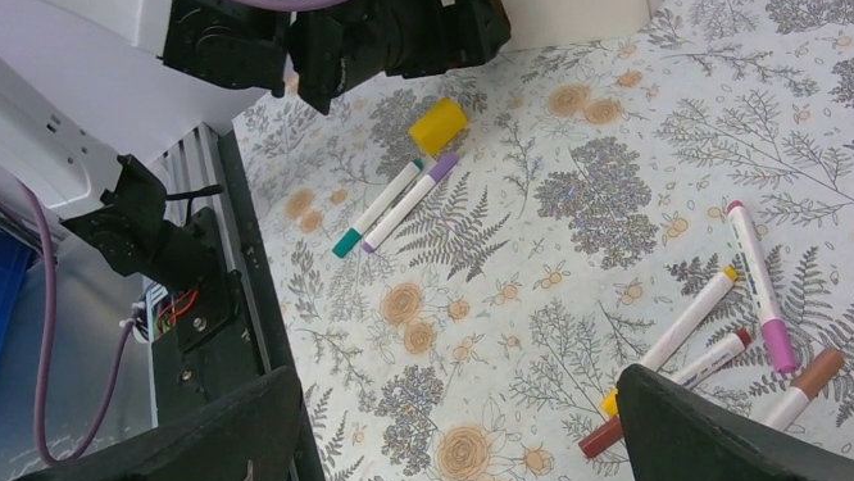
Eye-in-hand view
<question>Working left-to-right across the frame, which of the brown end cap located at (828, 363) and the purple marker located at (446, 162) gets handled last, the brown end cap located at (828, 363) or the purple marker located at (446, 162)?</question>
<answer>the brown end cap</answer>
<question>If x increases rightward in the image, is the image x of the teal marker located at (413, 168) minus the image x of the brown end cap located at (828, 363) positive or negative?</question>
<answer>negative</answer>
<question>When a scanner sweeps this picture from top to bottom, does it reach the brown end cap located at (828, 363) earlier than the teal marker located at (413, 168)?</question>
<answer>no</answer>
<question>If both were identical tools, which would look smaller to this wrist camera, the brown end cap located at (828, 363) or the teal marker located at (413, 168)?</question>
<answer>the teal marker</answer>
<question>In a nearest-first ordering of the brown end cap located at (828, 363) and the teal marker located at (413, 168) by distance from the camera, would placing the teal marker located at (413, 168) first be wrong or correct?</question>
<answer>wrong</answer>
